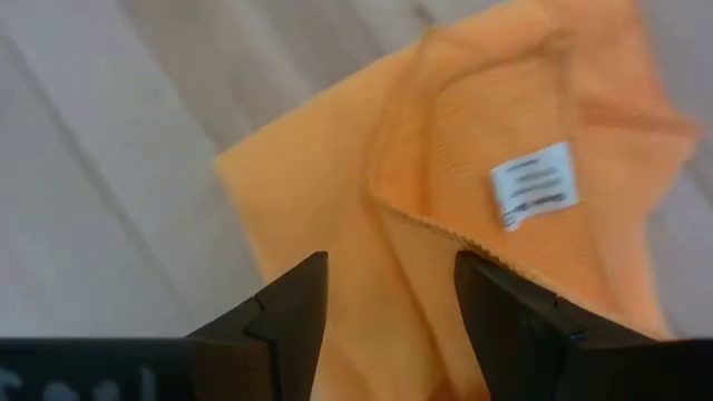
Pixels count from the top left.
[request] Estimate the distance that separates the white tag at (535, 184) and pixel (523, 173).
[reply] 5 mm.
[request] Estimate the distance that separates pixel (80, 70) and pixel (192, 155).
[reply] 58 mm.
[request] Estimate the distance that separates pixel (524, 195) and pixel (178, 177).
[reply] 129 mm.
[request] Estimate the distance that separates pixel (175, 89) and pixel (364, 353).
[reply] 128 mm.
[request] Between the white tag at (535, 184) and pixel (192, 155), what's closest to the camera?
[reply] The white tag at (535, 184).
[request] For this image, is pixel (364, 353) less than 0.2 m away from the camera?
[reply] Yes.
